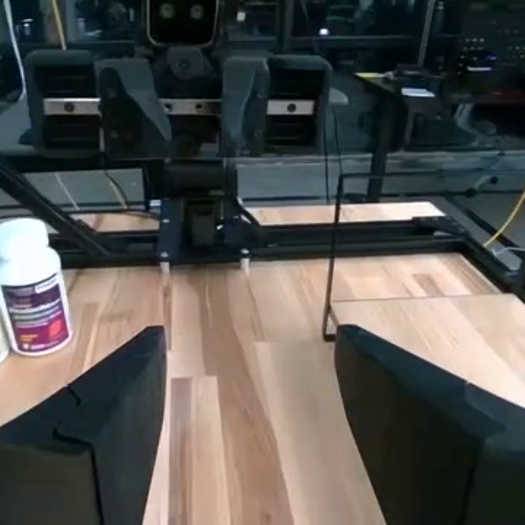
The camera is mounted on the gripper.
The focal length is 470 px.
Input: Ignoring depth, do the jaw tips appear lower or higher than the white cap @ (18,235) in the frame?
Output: lower
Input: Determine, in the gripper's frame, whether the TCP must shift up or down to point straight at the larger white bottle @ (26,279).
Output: down
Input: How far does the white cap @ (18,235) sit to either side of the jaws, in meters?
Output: left: 0.191m
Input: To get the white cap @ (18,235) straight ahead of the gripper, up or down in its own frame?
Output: down
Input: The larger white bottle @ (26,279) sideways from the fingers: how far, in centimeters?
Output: left: 18.3cm
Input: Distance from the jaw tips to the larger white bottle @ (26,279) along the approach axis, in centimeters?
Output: 30.6cm
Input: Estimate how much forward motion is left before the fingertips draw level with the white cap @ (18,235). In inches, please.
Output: 12.6in
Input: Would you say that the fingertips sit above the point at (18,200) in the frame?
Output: no
